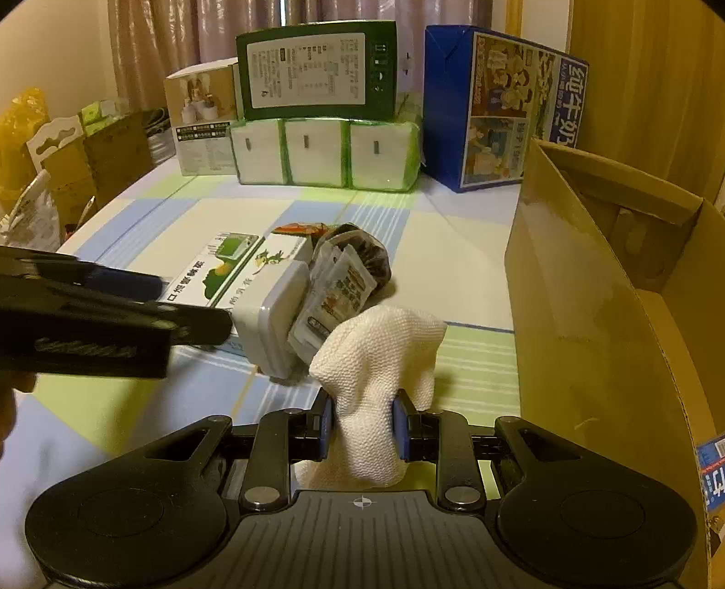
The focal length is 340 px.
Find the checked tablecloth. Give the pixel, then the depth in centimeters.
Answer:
(147, 218), 41.1 centimeters

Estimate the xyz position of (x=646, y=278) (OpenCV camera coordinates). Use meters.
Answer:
(0.310, -0.024, 0.279)

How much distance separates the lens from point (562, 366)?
0.474 feet

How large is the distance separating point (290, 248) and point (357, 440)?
0.671 ft

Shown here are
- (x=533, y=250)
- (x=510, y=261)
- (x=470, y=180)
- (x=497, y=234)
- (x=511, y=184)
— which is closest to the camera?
(x=533, y=250)

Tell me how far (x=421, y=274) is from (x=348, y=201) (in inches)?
6.32

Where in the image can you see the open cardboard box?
[586, 291]

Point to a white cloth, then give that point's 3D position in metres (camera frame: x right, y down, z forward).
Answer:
(380, 350), at (0.007, 0.022, 0.135)

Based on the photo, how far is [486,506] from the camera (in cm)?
5.4

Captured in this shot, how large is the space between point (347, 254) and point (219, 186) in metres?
0.328

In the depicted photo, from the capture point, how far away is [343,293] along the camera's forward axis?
0.786 feet

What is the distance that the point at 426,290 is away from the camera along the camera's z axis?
11.58 inches

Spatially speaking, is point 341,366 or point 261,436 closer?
point 261,436

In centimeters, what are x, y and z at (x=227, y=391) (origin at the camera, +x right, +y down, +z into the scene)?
(-9.3, 6.6, 21.7)

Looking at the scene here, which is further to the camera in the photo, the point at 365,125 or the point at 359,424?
the point at 365,125

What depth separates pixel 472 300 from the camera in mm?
284

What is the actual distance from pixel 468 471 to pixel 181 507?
0.058 meters

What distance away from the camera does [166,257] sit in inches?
13.37

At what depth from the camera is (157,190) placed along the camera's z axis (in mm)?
481

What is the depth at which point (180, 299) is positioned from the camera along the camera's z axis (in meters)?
0.245
